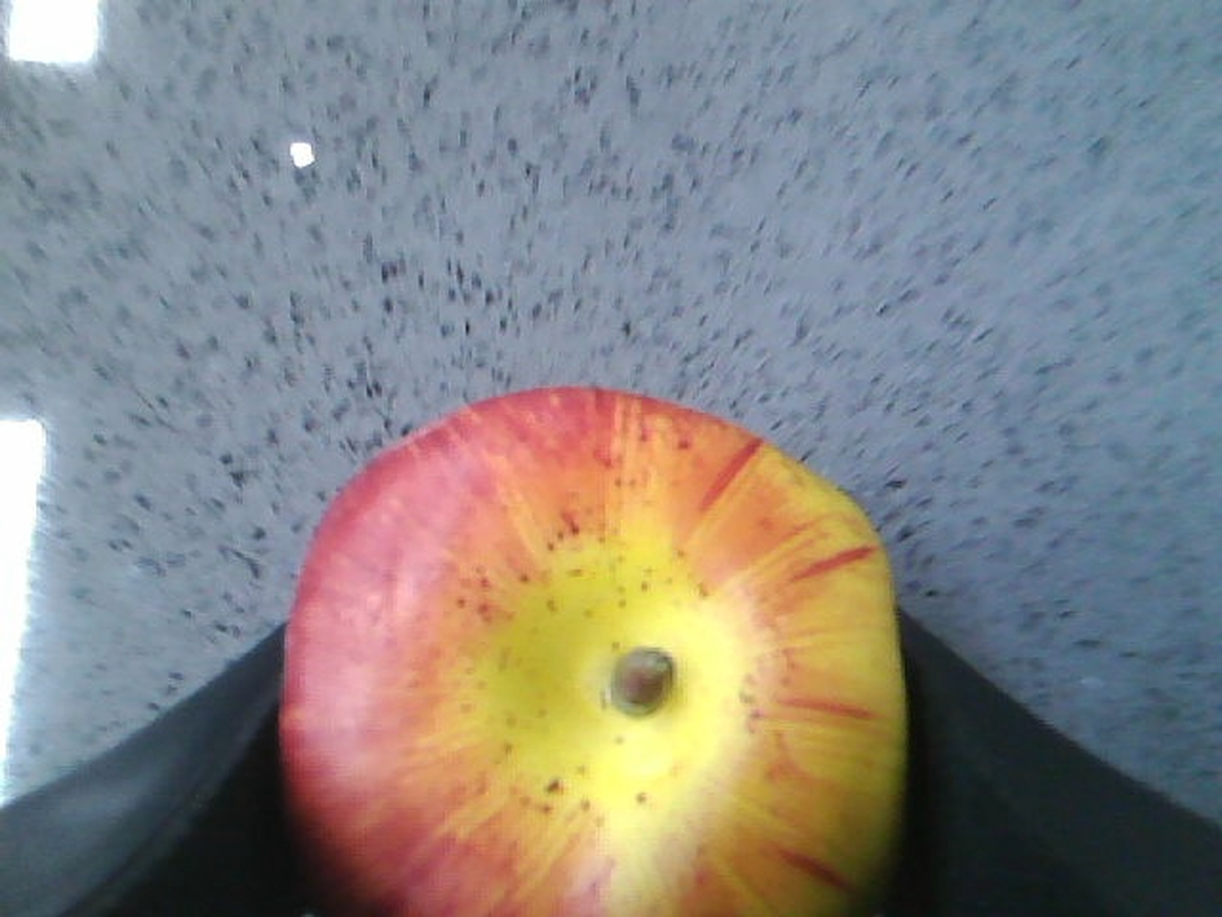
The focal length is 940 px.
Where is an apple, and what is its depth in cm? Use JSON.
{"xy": [596, 682], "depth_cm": 9.2}
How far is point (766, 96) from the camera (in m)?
0.200
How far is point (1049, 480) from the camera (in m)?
0.181
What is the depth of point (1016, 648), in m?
0.171
